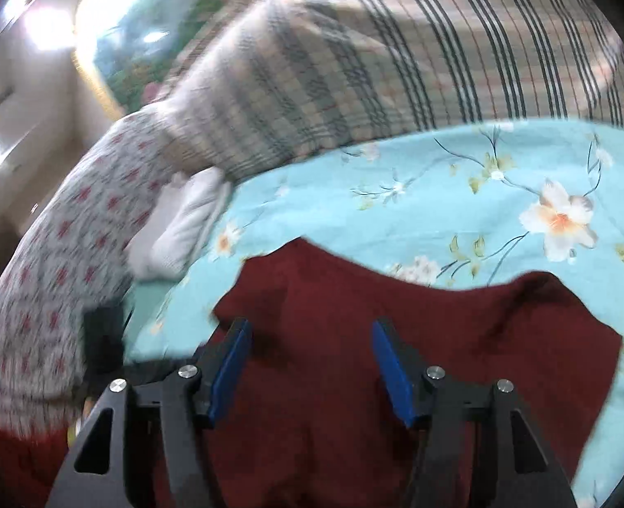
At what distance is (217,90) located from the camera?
43.0 cm

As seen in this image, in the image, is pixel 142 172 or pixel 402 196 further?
pixel 142 172

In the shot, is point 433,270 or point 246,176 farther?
point 246,176

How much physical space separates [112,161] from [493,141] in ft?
2.944

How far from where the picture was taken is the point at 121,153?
1.842ft

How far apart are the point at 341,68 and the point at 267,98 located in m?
0.161

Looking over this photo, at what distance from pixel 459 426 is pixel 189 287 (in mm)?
528

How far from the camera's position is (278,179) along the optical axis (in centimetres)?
52.4

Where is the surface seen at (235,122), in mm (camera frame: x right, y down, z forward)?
(-167, -287, 481)

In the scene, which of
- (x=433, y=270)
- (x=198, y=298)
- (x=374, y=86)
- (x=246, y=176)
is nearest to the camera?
(x=433, y=270)

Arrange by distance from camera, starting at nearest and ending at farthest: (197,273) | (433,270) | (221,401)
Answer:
(221,401) → (433,270) → (197,273)

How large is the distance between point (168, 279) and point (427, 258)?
58.1cm

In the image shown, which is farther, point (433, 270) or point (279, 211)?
point (279, 211)

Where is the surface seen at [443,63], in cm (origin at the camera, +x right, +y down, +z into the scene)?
(18.9, -27.5, 24.8)

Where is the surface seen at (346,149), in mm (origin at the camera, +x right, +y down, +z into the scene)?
(62, -189, 428)

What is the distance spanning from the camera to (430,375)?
0.232ft

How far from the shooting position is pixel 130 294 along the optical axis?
0.611 meters

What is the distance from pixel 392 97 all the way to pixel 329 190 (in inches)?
7.64

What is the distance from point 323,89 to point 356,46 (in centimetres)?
9.8

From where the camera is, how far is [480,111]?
0.270 m

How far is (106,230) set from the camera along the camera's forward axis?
53.7 cm

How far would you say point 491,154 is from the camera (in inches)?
10.48

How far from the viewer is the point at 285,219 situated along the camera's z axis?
0.452 meters
